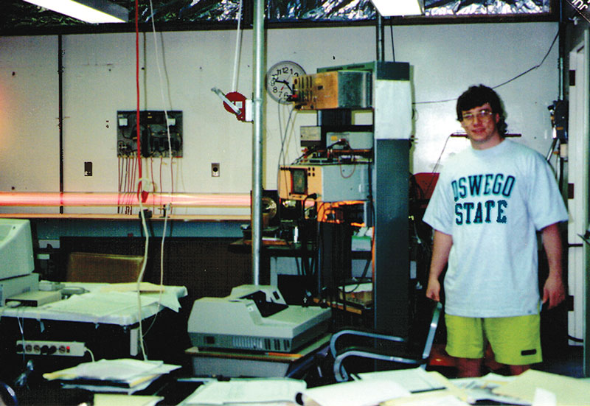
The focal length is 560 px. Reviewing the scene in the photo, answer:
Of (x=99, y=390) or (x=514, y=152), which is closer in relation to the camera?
(x=99, y=390)

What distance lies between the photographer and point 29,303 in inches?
98.8

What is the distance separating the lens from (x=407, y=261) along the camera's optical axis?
2.76 meters

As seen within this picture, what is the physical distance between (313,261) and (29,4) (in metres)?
4.16

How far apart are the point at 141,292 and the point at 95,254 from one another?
0.97 meters

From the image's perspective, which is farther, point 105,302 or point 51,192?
point 51,192

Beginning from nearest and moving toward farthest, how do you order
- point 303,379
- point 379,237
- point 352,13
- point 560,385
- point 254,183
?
point 560,385 → point 303,379 → point 379,237 → point 254,183 → point 352,13

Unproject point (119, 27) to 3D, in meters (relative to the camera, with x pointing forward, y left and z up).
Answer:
(5.72, 1.79, 1.78)

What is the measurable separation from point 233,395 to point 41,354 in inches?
47.5

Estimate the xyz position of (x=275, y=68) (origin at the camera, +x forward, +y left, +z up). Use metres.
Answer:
(5.58, 0.19, 1.33)

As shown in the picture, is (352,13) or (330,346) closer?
(330,346)

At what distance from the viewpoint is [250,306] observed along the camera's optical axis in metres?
2.41

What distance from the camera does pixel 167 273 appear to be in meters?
5.25

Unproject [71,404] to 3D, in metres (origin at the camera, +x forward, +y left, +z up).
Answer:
(1.54, 0.61, -0.55)

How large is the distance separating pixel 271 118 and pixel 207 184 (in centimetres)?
93

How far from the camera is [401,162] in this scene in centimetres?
274

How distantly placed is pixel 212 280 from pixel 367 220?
2.56 meters

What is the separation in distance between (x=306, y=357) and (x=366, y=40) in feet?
12.6

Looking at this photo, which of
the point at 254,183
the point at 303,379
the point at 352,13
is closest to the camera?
the point at 303,379

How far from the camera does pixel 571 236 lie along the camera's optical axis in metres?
4.41

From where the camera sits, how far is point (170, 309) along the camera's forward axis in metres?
2.77

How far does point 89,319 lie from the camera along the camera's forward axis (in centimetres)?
235

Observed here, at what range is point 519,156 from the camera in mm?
2330
